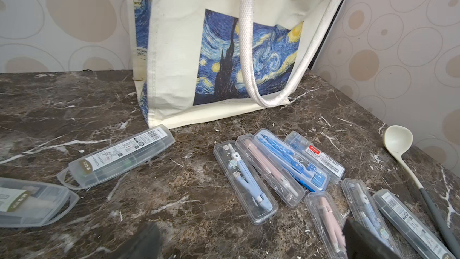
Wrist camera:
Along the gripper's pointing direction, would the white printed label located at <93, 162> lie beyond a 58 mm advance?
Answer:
yes
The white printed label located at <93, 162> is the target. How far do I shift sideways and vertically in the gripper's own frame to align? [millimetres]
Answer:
205 to the left / 58 down
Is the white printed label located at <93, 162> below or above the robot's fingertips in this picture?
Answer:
above
